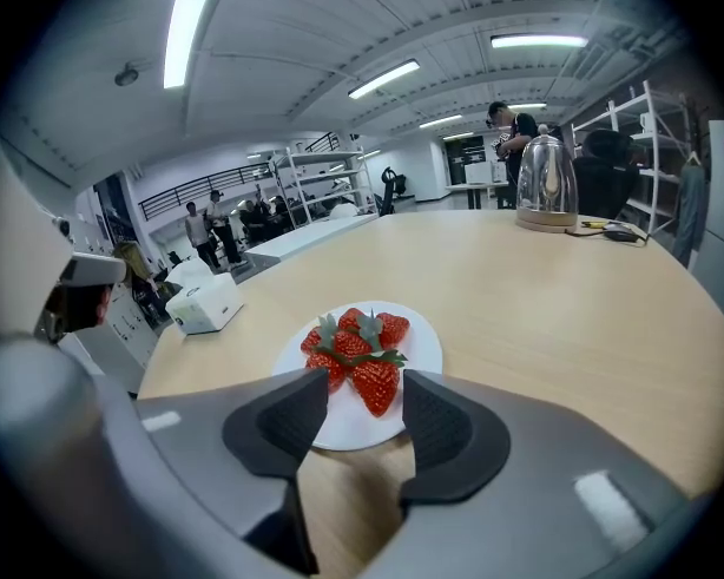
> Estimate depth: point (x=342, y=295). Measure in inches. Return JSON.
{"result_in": 10.6}
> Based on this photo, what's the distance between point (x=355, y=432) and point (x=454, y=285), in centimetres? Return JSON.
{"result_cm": 19.3}
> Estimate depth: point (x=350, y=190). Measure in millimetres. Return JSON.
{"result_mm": 3359}
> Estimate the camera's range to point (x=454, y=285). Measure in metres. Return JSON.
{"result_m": 0.212}
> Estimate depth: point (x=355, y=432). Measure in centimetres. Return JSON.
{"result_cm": 9.6}
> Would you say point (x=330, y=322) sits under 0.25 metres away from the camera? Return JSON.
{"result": true}
